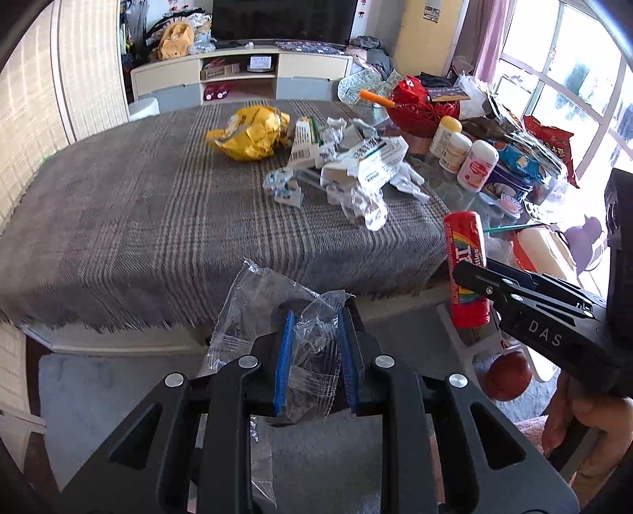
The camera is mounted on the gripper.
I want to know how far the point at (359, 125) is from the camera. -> Roughly 32.8 centimetres.
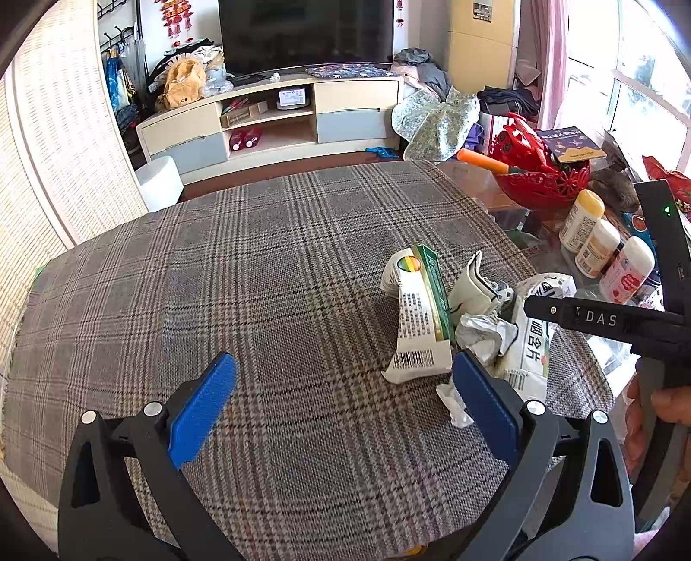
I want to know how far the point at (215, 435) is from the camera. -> Roughly 17.6 centimetres.
